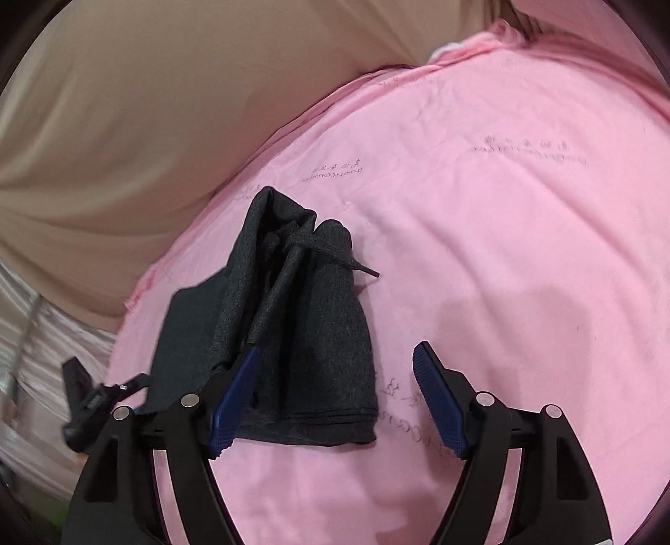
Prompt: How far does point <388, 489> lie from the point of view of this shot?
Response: approximately 9.2 cm

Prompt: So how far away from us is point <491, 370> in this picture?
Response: approximately 9.7 cm

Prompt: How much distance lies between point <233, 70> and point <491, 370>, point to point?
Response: approximately 46.1 cm

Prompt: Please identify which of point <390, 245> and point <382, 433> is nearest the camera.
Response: point <382, 433>

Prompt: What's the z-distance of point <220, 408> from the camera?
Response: approximately 6.8 cm

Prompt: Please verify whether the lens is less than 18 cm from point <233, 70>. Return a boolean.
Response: false

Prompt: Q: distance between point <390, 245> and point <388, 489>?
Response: approximately 14.8 cm

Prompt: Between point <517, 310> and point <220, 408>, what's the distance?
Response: approximately 13.0 cm

